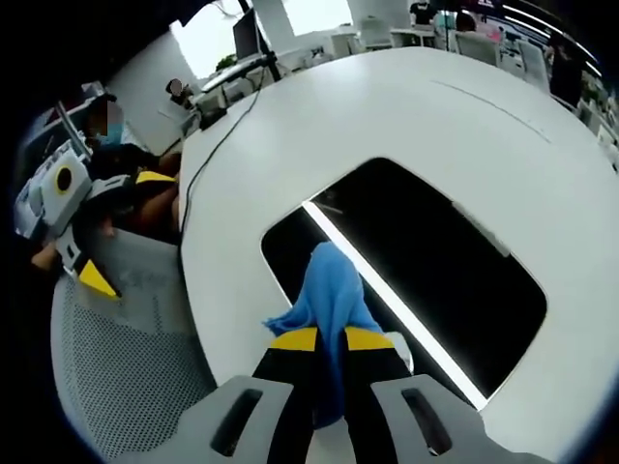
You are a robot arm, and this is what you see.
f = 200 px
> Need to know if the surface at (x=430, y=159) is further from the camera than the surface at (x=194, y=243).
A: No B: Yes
A
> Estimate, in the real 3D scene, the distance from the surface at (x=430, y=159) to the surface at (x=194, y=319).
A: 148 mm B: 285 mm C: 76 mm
B
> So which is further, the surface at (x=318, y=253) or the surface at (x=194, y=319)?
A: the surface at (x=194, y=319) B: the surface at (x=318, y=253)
A
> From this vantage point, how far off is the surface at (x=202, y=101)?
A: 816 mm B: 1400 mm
B
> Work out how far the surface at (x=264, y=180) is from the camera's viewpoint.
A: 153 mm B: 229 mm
B
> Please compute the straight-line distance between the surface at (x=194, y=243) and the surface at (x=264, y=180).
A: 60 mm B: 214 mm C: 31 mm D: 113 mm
D
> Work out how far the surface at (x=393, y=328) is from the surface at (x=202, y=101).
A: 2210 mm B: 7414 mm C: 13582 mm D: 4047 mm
A
